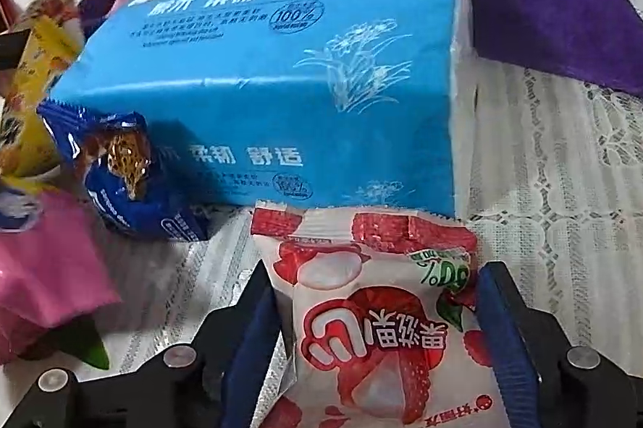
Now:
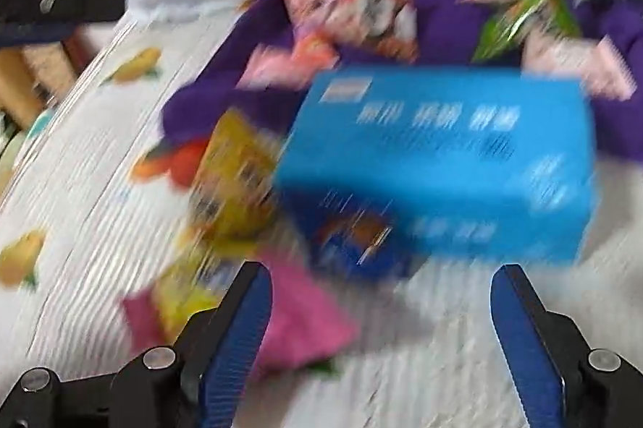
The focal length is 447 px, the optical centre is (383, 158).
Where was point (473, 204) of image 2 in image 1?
[252, 101]
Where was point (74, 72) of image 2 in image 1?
hidden
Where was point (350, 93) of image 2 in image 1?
out of view
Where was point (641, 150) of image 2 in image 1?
[576, 56]
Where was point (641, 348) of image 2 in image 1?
hidden
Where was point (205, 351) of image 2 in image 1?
on the gripper
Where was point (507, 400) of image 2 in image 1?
out of view
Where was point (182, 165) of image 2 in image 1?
hidden
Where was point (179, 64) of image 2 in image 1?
hidden
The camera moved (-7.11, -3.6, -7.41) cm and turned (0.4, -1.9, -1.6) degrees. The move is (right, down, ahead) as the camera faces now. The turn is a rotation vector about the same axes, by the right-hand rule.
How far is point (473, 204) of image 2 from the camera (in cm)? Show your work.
Match in image 1: (252, 101)
Lens distortion: small
With the camera's turn undone = (252, 101) rotated by (-0.4, 1.9, 1.6) degrees = (270, 101)
Parallax in x = 270 - 473 = -203 px
Pixels from centre = 270 - 383 = -113 px
Depth = (focal length * move right - pixels from centre * move ahead) / parallax = (447 * (-7.11) - (-113) * (-7.41)) / (-203) = (-3178.17 - 837.33) / (-203) = -4015.5 / (-203) = 19.8 cm
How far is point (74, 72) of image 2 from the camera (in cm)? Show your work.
Match in image 1: hidden, so can't triangulate
Depth by eye ~ 71.7 cm
